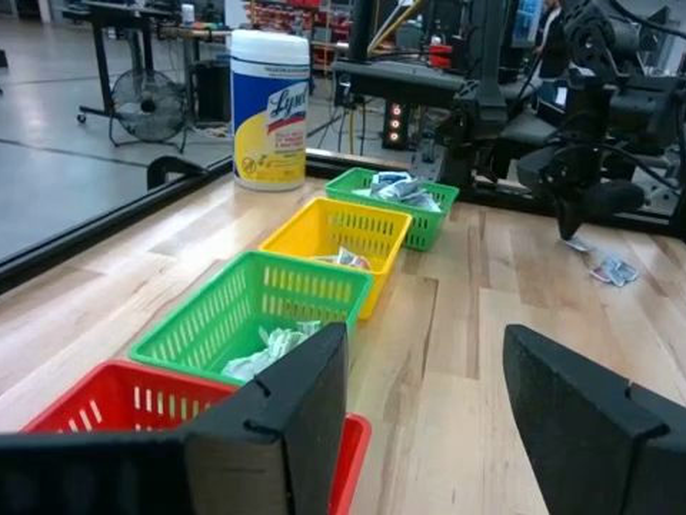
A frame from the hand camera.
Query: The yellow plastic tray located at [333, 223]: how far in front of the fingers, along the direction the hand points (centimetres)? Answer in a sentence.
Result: The forward offset of the yellow plastic tray from the gripper's fingertips along the gripper's axis is 42.3 centimetres.
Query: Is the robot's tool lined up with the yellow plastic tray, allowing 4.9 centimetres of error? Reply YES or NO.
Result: NO
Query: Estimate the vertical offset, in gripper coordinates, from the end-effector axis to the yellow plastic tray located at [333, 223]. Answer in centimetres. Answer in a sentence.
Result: In the gripper frame, the vertical correction needed to align with the yellow plastic tray located at [333, 223] is 8.6 centimetres down.
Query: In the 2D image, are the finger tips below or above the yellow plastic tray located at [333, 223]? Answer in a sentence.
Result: The finger tips appear below the yellow plastic tray located at [333, 223] in the 2D image.
